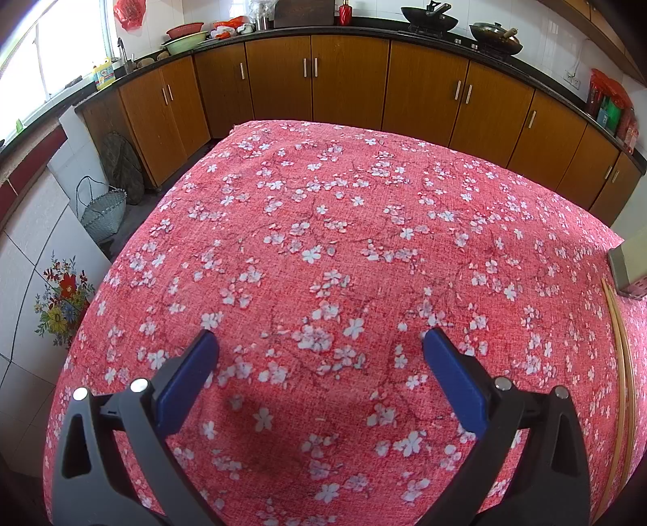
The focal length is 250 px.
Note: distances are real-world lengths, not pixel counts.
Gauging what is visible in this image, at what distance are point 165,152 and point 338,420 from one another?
5.178 ft

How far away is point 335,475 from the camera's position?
76mm

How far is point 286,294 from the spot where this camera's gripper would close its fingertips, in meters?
0.027

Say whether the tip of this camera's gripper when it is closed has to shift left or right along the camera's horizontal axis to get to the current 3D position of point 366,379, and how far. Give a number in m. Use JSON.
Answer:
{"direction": "right", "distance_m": 0.020}

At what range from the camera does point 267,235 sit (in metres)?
0.151

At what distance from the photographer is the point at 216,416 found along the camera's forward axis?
0.089 meters

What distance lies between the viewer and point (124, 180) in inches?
41.42

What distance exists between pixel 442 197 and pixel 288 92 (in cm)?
132.5

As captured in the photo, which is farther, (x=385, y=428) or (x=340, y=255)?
(x=340, y=255)

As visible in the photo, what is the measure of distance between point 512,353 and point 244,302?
6.00 inches

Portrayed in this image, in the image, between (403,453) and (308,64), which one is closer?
(403,453)

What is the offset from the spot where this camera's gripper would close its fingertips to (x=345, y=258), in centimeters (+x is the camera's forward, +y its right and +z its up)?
(1.0, 1.3, 3.8)

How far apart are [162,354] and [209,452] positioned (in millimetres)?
56

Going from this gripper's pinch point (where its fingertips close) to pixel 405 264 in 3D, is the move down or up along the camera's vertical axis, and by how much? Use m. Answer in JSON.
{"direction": "up", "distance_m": 0.035}

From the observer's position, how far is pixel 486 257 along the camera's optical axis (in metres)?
0.141

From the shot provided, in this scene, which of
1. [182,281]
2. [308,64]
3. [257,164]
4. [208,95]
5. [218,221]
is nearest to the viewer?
[182,281]

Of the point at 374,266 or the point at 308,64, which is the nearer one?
the point at 374,266

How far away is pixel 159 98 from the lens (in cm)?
91.2

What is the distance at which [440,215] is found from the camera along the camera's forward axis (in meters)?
0.162

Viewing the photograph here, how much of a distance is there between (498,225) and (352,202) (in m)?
0.121

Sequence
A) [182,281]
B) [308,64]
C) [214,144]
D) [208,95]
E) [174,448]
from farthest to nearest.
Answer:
[214,144], [208,95], [308,64], [182,281], [174,448]

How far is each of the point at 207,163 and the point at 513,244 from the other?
268 mm

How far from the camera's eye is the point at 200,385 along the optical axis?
0.083 metres

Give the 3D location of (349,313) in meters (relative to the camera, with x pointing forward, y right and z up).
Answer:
(0.120, 0.013, -0.024)

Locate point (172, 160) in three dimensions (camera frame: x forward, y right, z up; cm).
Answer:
(121.3, -91.0, 62.6)

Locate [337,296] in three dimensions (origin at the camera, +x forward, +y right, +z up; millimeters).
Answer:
(126, 8, -16)

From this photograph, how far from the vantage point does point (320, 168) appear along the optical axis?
0.194 meters
